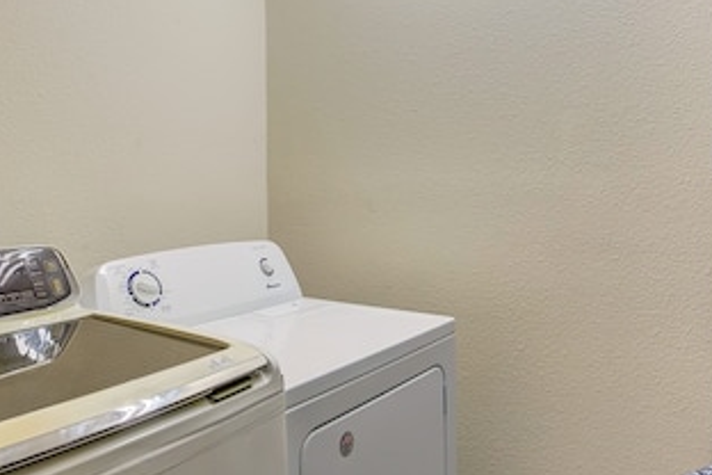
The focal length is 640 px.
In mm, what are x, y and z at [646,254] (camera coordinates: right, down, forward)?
(774, 36, 1773)

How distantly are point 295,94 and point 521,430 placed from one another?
133 cm

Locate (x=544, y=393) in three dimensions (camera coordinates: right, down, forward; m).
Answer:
(0.54, 0.44, 1.95)

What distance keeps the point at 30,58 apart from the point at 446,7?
1.23 meters

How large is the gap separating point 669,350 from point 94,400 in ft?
4.89

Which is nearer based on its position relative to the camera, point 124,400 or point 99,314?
point 124,400

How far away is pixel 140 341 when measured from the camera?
1178 mm

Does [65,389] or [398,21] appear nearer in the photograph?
[65,389]

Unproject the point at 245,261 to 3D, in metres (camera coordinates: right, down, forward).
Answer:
(-0.33, 0.06, 1.91)

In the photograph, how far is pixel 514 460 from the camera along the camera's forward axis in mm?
2009

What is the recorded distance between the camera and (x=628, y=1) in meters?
1.72

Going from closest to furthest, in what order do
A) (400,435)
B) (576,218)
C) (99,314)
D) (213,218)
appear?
(99,314), (400,435), (576,218), (213,218)

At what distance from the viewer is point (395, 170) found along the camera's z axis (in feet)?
6.98

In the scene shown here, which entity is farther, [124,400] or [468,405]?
[468,405]

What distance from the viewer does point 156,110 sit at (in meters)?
1.96

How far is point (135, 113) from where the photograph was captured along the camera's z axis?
189 centimetres

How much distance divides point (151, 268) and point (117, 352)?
54 cm

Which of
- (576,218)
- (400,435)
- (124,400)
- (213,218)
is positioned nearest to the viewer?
(124,400)

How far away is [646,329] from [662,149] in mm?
484

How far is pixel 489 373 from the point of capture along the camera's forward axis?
203 centimetres

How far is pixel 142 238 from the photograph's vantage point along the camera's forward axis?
6.40 ft

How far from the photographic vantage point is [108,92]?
181 cm

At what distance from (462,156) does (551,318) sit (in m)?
0.54
